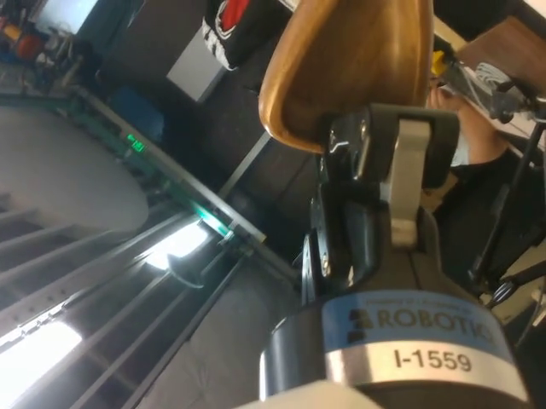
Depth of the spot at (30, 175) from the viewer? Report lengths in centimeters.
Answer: about 341.4 cm
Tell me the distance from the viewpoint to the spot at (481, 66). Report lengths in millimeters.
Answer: about 986 mm
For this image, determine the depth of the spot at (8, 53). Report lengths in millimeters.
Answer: about 3773 mm
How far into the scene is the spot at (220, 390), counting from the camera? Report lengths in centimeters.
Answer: about 291.5 cm
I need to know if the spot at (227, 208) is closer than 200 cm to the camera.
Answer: no
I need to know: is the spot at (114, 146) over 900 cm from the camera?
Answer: no
